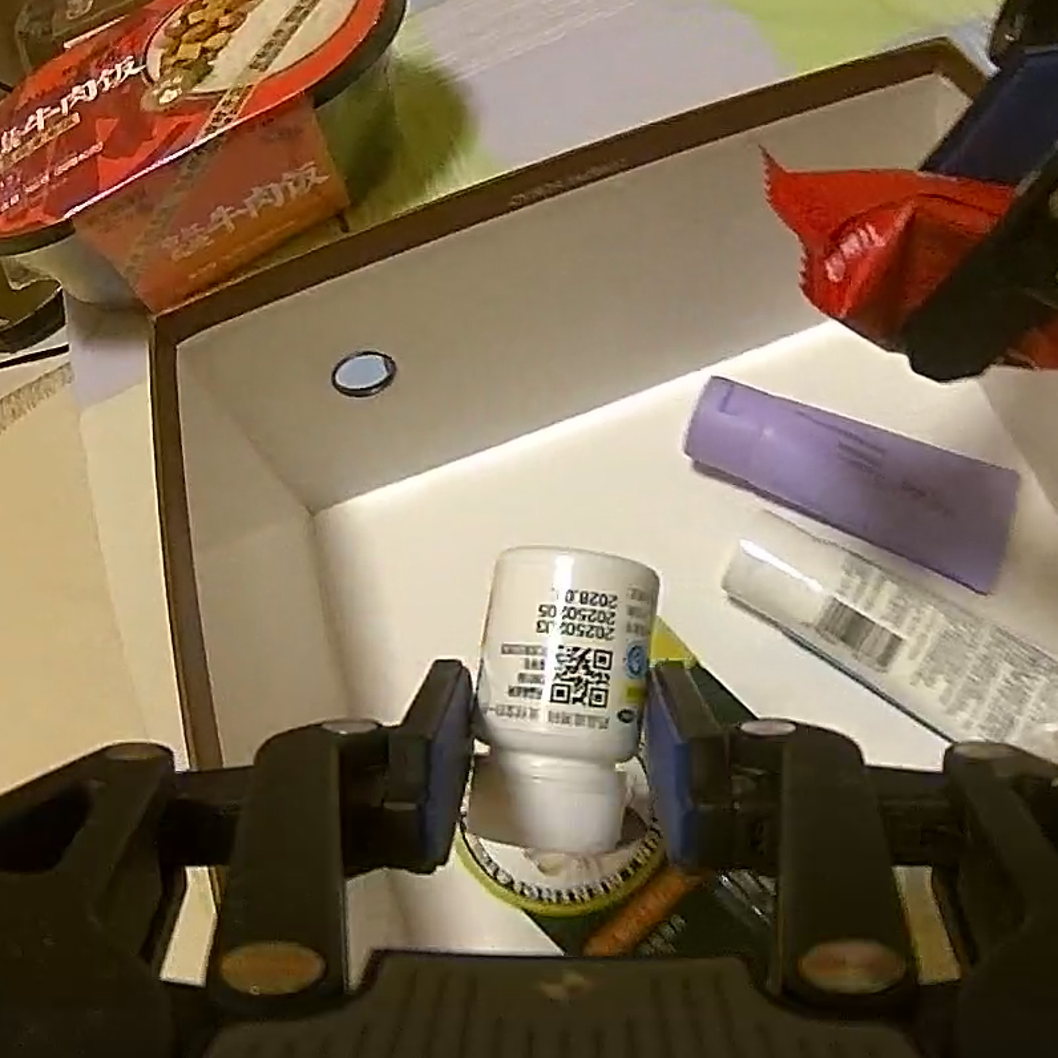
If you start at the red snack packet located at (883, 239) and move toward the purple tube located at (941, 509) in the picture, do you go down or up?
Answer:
Down
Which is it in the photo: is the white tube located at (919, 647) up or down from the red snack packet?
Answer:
Down
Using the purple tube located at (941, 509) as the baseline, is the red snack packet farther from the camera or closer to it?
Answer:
Closer
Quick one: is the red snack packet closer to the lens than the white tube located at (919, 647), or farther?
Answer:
Closer
